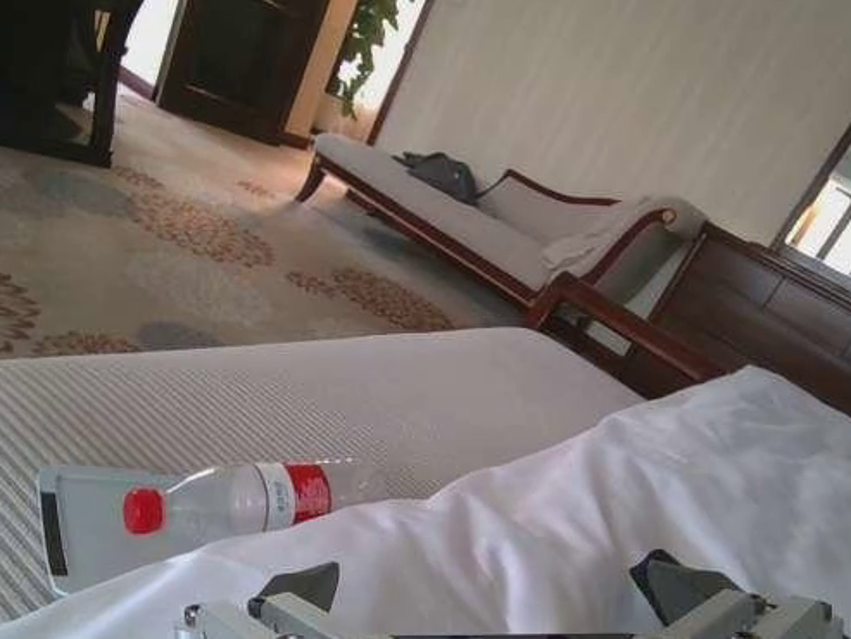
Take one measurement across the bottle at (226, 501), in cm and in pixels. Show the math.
True span ≈ 20.6 cm
Opposite edges: (124, 524), (371, 471)
Span in pixels = √((371 − 124)² + (524 − 471)²) = 253 px
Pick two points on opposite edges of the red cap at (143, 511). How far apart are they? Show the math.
True span ≈ 3.1 cm
Opposite edges: (143, 489), (143, 534)
Span in pixels = 534 − 489 = 45 px
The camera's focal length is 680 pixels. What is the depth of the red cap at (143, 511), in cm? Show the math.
Distance = focal length × true span / span in pixels = 680 × 3.1 / 45 = 46.8 cm
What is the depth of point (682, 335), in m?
2.950
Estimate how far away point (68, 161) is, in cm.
241.6
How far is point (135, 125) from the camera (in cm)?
325.0
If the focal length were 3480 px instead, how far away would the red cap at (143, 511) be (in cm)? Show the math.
Distance = focal length × true span / span in pixels = 3480 × 3.1 / 45 = 239.7 cm
